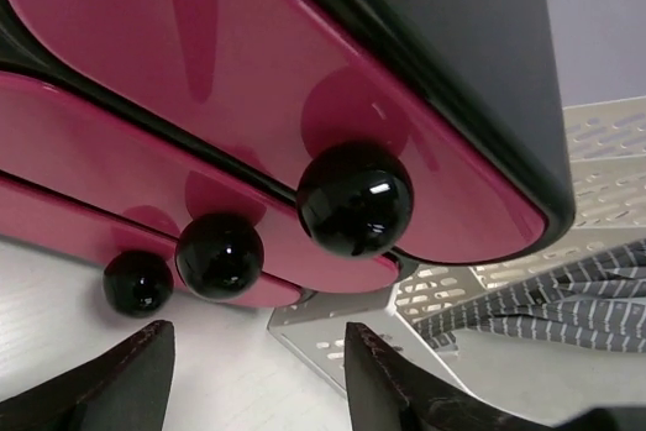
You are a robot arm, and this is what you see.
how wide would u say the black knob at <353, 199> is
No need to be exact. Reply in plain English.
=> Something like 0.03 m.
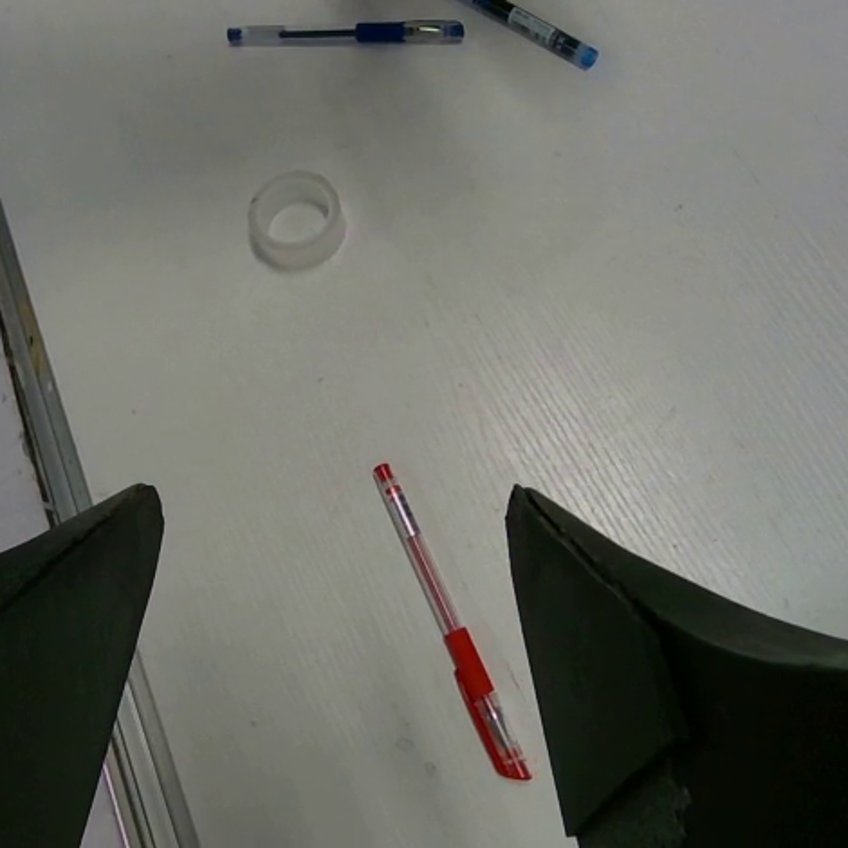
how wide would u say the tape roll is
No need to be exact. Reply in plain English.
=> Something like 0.05 m.
